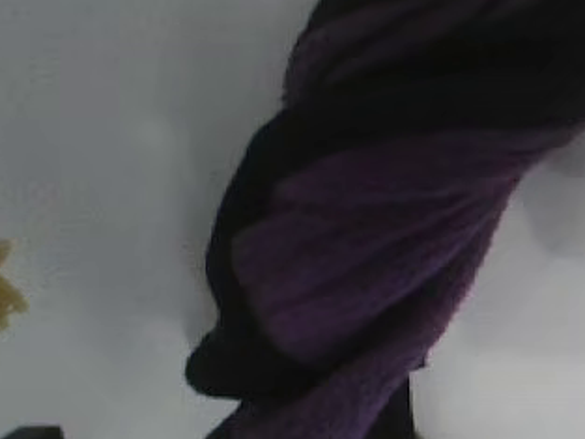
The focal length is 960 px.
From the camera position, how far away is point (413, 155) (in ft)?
0.431

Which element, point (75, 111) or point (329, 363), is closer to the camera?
point (329, 363)

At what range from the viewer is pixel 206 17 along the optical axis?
176 mm

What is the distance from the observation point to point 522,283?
17.1 centimetres

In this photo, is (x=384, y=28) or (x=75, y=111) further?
(x=75, y=111)

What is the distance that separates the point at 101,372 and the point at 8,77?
0.063 meters

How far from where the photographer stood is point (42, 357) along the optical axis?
0.689ft

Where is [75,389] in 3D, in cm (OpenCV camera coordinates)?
(-4.6, 3.7, 21.0)

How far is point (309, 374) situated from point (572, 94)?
6.4 centimetres

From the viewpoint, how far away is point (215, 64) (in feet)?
0.583

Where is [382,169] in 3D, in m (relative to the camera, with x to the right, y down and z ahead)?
(0.013, -0.007, 0.134)

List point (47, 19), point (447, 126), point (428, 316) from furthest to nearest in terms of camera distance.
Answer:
point (47, 19)
point (428, 316)
point (447, 126)

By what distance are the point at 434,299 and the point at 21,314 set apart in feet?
0.322

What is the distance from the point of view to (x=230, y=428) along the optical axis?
16.2 centimetres

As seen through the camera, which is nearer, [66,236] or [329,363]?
[329,363]

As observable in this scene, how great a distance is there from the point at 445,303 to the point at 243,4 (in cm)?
6.5

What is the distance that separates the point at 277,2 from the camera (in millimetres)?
170

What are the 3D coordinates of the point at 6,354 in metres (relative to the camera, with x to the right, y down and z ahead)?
(-0.061, 0.029, 0.213)

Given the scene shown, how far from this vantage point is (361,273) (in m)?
0.147

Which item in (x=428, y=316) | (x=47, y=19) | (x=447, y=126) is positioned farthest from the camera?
(x=47, y=19)

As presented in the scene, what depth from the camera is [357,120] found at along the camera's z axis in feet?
0.440
